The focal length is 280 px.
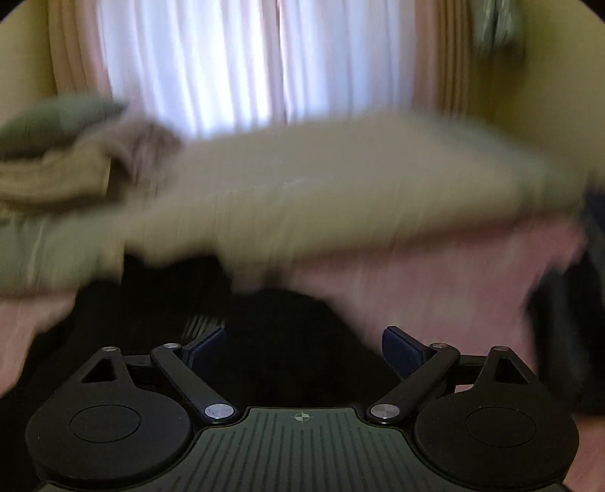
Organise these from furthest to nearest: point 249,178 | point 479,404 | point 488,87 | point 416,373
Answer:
point 488,87, point 249,178, point 416,373, point 479,404

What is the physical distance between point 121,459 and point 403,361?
10.3 cm

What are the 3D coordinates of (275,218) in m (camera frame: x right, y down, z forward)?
(-0.036, -0.062, 0.408)

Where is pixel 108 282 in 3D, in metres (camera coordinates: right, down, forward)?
(-0.321, 0.036, 0.387)

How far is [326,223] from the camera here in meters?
0.40

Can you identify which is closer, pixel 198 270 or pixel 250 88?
pixel 198 270

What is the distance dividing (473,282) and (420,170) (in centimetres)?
21.1

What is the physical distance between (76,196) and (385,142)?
0.69 metres

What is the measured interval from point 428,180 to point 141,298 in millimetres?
495

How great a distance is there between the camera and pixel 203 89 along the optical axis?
1.10 metres

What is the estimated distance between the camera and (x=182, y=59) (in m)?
0.97

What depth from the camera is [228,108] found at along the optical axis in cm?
118.1

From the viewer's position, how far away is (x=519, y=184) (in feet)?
1.28

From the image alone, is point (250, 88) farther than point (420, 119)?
Yes

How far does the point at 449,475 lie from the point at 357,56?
1373mm

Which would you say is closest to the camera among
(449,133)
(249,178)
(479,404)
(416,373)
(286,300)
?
(479,404)

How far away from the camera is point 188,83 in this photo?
106.7cm

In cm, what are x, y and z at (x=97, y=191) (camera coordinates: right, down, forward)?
(-43.5, -14.9, 47.2)

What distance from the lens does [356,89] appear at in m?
1.10

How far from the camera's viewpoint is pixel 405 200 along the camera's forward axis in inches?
15.73

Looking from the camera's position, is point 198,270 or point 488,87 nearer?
point 198,270

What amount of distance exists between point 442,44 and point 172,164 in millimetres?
1279

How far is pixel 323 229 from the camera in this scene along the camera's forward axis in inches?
15.70
